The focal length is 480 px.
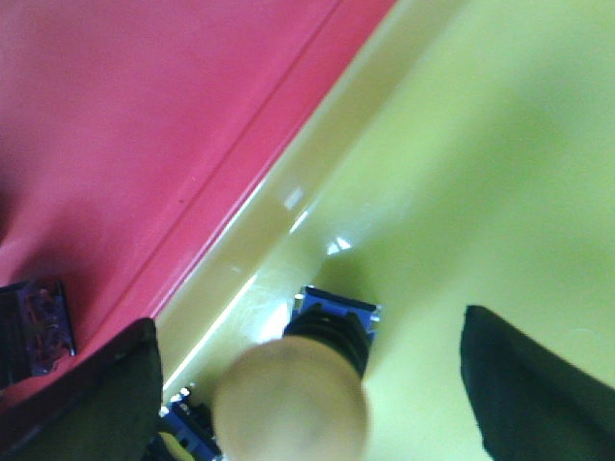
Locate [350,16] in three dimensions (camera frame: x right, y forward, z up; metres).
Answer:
(0.016, 0.176, 0.079)

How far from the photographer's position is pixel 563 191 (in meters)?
0.170

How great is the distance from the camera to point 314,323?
0.152 m

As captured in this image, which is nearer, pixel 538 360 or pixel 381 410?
pixel 538 360

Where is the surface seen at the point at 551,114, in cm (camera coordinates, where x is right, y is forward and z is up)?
(8.6, 16.9, 4.1)

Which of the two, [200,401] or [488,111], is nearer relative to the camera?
[488,111]

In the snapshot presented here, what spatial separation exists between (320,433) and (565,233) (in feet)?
0.376

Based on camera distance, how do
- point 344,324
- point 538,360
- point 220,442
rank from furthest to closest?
point 344,324 > point 220,442 > point 538,360

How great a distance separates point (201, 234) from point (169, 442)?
0.073 metres

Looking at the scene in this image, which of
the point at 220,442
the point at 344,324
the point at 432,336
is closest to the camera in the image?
the point at 220,442

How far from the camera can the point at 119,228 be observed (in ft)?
0.653

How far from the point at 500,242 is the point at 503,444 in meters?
0.093

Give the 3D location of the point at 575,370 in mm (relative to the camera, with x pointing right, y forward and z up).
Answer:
(45, 82, -24)

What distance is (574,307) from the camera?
0.172m

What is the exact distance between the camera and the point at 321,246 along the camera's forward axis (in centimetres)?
18.6

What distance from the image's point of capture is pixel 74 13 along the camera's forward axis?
0.197 metres

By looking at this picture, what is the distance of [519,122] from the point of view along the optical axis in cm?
17.1

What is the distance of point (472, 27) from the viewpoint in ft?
0.562

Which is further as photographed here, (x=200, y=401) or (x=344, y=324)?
(x=200, y=401)

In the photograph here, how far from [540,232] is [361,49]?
3.64 inches

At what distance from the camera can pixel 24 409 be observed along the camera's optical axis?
3.04 inches

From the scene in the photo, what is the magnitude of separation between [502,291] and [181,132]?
0.451ft

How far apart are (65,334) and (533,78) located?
207 mm
